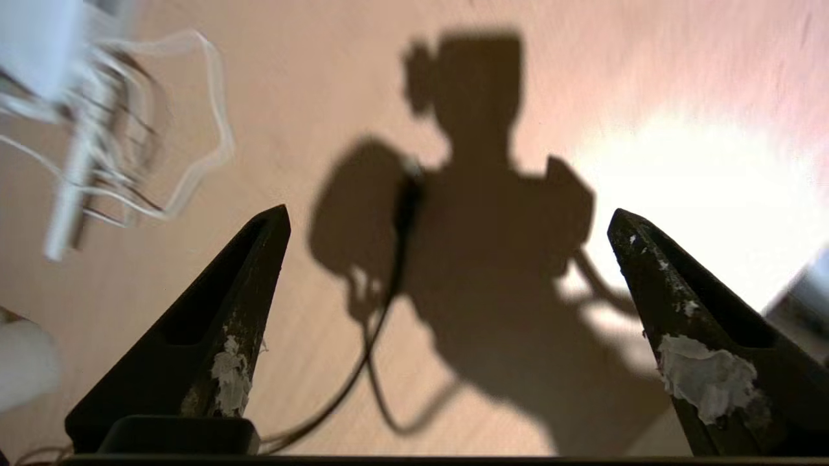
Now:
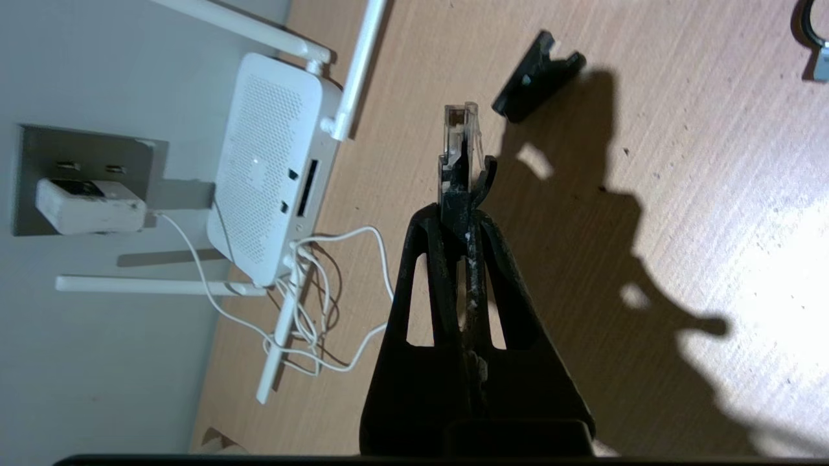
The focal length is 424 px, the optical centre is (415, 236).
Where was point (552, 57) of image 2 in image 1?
out of view
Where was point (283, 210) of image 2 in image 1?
out of view
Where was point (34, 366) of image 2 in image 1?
out of view
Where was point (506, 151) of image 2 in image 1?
out of view
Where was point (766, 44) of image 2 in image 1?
out of view
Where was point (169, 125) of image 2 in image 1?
out of view
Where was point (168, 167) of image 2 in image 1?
out of view
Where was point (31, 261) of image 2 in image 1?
out of view
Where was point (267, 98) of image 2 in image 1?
out of view
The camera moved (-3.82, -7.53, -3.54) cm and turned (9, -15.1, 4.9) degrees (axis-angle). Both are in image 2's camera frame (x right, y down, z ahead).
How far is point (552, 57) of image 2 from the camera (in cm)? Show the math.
Match in image 1: out of view, so can't triangulate
Estimated depth ≈ 27.5 cm
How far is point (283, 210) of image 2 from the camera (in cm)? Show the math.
Match in image 1: out of view, so can't triangulate
Estimated depth ≈ 38.8 cm
